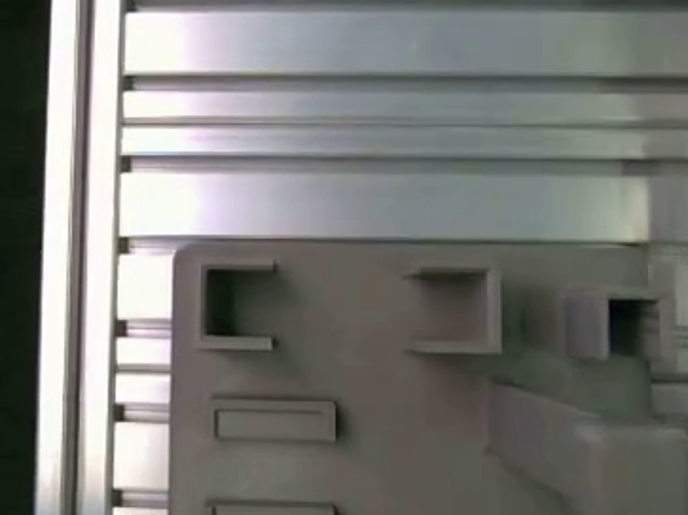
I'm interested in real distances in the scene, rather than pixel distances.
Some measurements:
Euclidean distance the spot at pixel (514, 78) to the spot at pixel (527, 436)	16.9 cm
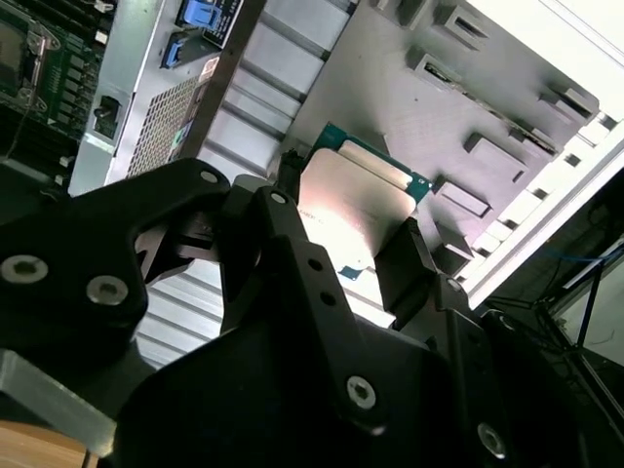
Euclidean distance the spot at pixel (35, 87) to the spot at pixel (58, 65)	3.0 cm
